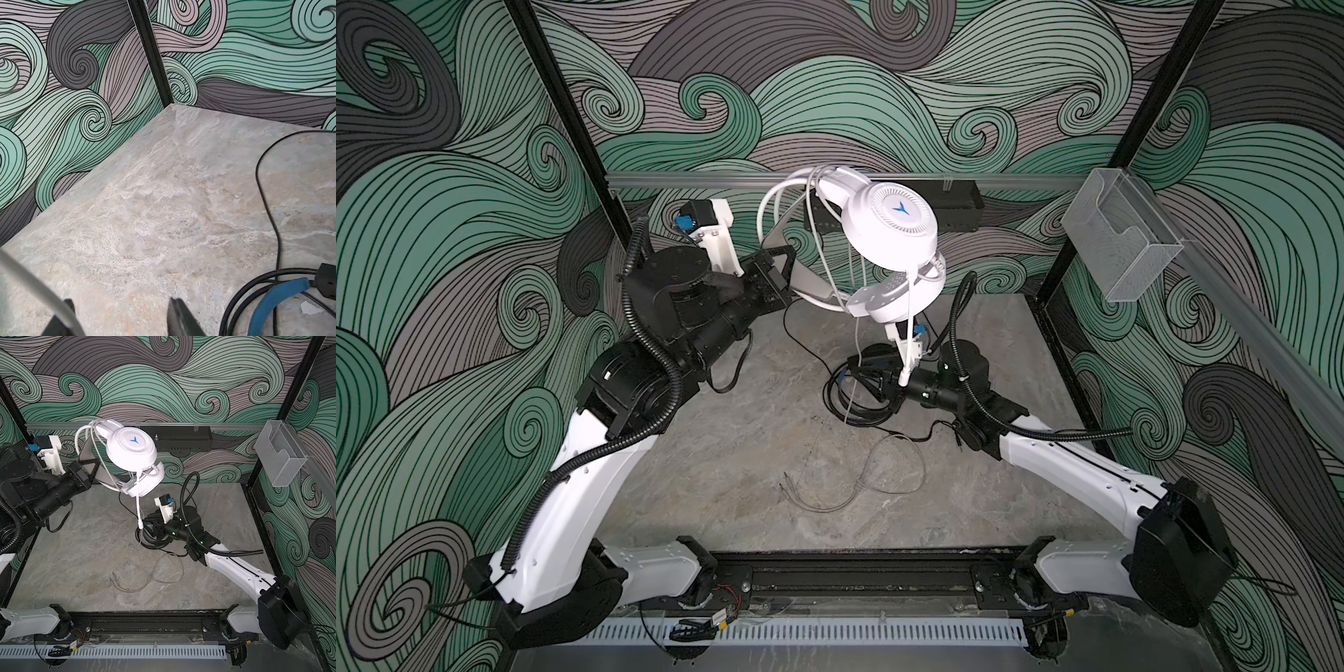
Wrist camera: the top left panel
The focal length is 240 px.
Query: How much distance separates the camera from point (54, 102)? Answer in millimetres. No need to be exact.
Result: 620
Query: Please tell me the depth of point (313, 227) as seen from the camera. Answer in millimetres. No need to be exact.
Result: 405
Query: Tell me the distance from the viewpoint to point (76, 218). Answer in millimetres. No need to be exact.
Result: 564
Query: Estimate the distance from the camera to point (177, 163). Answer in millimetres. No need to be exact.
Result: 602
Query: Find out if point (287, 249) is farther than 200 mm from the camera
Answer yes or no.
Result: yes
Query: Say the depth of point (20, 55). Answer in millimetres. No need to be exact.
Result: 534
Query: What's the z-distance of point (180, 71) from the camera? Answer in millimetres. No need to be exact.
Result: 761
